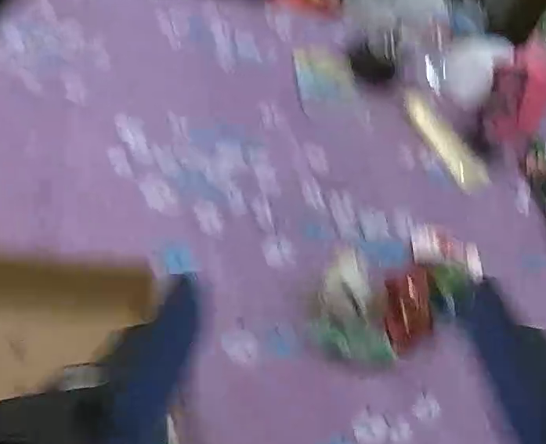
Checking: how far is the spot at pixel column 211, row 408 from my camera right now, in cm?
30 cm

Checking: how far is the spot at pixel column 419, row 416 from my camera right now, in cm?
33 cm

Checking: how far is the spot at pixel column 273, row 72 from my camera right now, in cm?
57 cm

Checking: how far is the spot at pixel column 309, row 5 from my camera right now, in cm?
116 cm

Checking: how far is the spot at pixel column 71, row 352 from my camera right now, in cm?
29 cm

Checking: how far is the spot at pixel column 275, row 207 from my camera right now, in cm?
42 cm

